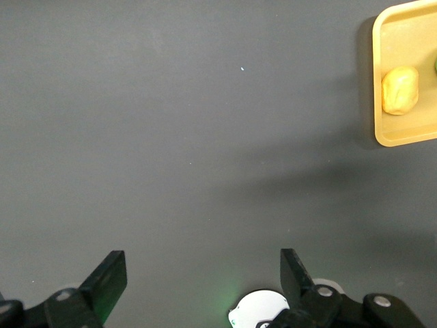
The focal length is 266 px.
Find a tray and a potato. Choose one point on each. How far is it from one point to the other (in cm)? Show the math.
Tray: pixel (410, 133), depth: about 55.9 cm
Potato: pixel (399, 89), depth: about 49.9 cm
Difference in the image plane: about 9.9 cm
Depth difference = 55.9 - 49.9 = 6.0 cm
Straight-line distance = sqrt(difference in the image plane^2 + depth difference^2) = sqrt(9.9^2 + 6.0^2) = 11.6 cm
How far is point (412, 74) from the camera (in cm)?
49.1
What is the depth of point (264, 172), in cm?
58.9
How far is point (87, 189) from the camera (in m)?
0.60
